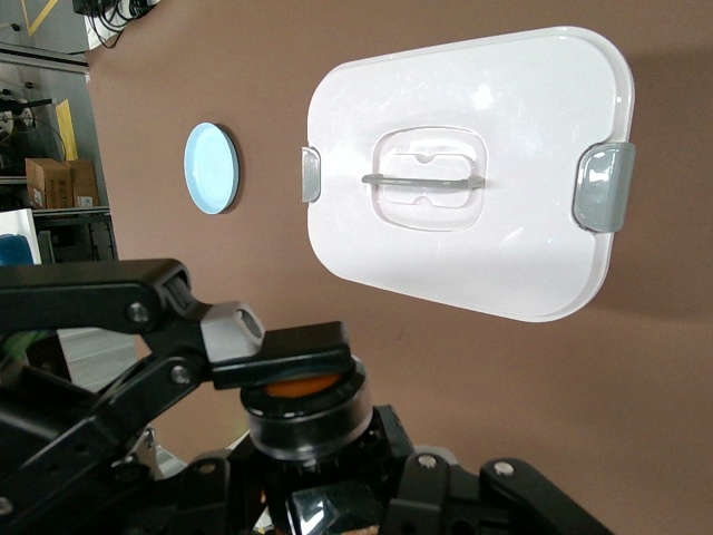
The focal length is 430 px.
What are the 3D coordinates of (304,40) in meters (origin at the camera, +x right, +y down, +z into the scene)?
(-0.088, -0.369, 0.691)

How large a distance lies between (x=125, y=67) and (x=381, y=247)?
1017 mm

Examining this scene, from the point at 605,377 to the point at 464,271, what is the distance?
230 millimetres

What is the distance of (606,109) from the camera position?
12.29 inches

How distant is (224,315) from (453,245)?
1.063 feet

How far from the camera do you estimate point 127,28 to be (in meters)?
1.054

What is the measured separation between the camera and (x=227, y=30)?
0.810 meters

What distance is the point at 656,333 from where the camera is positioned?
1.464ft

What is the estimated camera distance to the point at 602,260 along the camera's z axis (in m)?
0.336

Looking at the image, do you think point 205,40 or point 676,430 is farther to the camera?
point 205,40

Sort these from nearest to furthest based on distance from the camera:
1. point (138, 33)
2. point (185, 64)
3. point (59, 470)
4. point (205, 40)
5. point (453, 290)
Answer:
point (59, 470) < point (453, 290) < point (205, 40) < point (185, 64) < point (138, 33)

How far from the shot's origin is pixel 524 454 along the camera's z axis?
56.4cm

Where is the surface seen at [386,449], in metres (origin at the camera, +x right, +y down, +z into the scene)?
(0.007, 0.048, 0.114)

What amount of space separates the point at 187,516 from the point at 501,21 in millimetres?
563

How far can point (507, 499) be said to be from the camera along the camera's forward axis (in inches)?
3.75

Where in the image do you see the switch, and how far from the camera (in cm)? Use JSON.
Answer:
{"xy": [303, 392], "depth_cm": 11.2}

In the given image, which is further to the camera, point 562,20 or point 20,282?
point 562,20

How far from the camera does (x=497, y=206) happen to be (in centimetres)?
37.6
